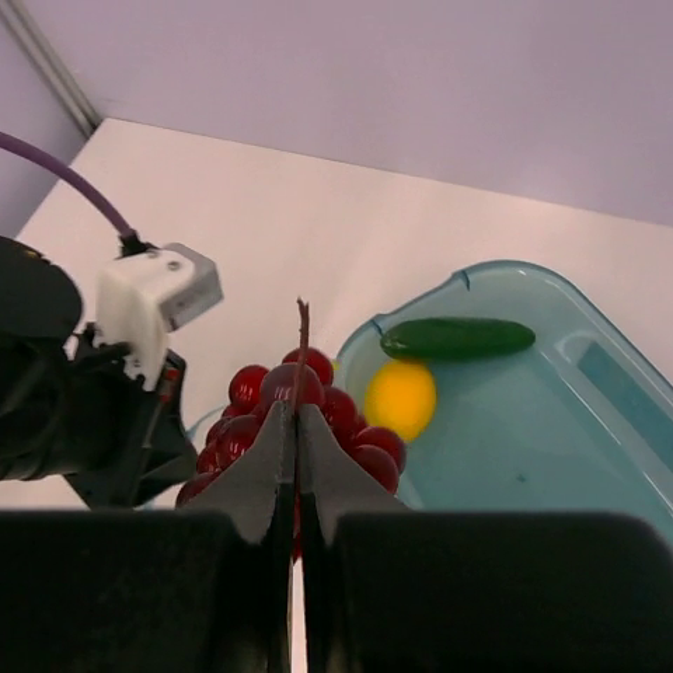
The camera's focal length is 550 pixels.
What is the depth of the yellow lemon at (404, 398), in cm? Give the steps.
True span ≈ 6.6 cm
Edges: (371, 382), (434, 413)
Apparent span = √((434 − 371)² + (413 − 382)²) = 70 px
Depth = focal length × true span / apparent span = 550 × 6.6 / 70 = 51.9 cm
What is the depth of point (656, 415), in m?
0.463
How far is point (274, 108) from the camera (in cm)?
70.5
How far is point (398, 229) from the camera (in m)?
0.671
